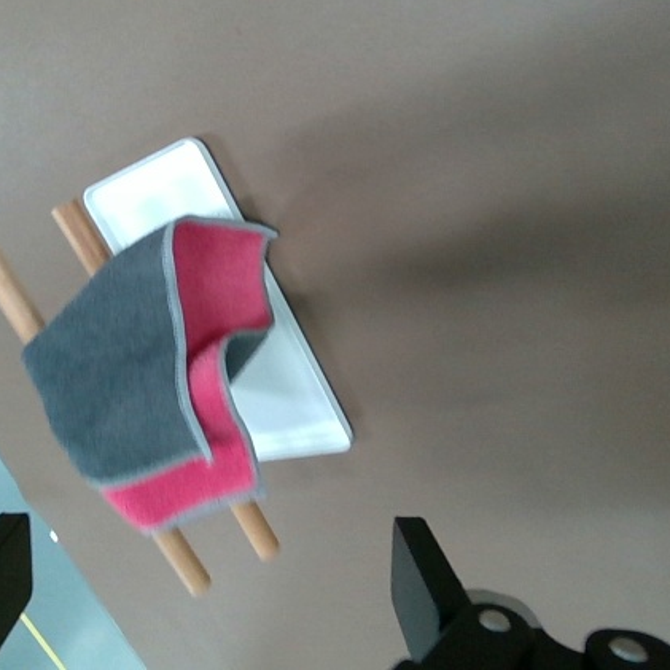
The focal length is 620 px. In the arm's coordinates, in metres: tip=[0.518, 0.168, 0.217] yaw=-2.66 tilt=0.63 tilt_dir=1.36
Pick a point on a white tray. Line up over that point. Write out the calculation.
White tray: at (282, 392)
Where the gripper would land: (406, 202)
Error right in the image ≈ -0.070 m
Error up in the image ≈ -0.153 m
Image right, in the arm's axes = (cos(yaw), sin(yaw)) = (cos(-2.66), sin(-2.66)) = (-0.886, -0.463)
Image up, in the arm's axes = (-sin(yaw), cos(yaw)) = (0.463, -0.886)
Move = error right × image right + error up × image up = -0.070 × (-0.886, -0.463) + (-0.153) × (0.463, -0.886) = (-0.009, 0.168) m
New position = tip + move = (0.518, 0.168) + (-0.009, 0.168) = (0.509, 0.336) m
Distance to move = √((-0.009)² + 0.168²) = 0.168 m
Lined up before moving (within 0.02 m)? 0.168 ≥ 0.02, so no
